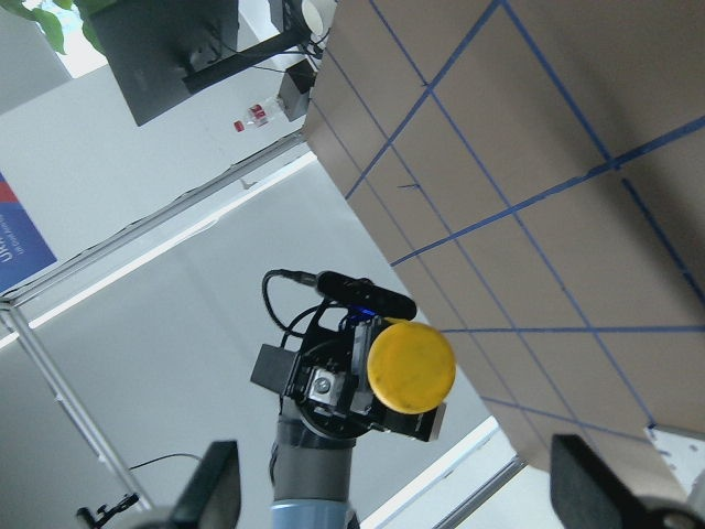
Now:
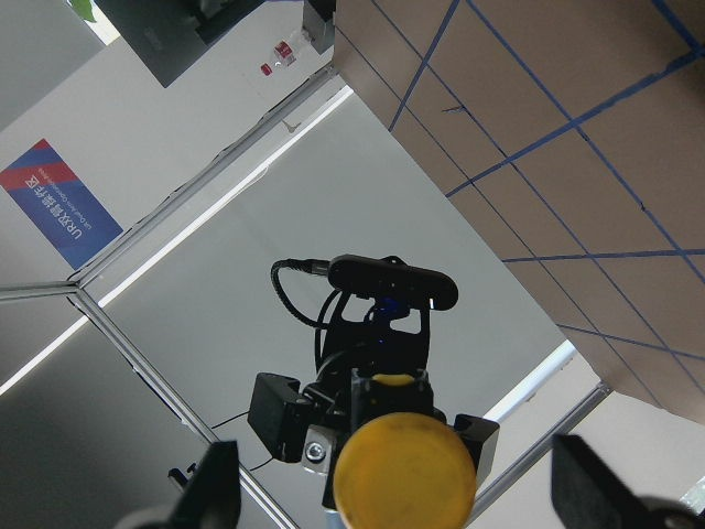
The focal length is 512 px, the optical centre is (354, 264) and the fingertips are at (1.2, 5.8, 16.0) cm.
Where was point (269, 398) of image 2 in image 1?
[278, 353]
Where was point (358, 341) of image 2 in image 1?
[335, 338]
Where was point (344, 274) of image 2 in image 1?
[330, 283]
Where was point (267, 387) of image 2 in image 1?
[275, 349]
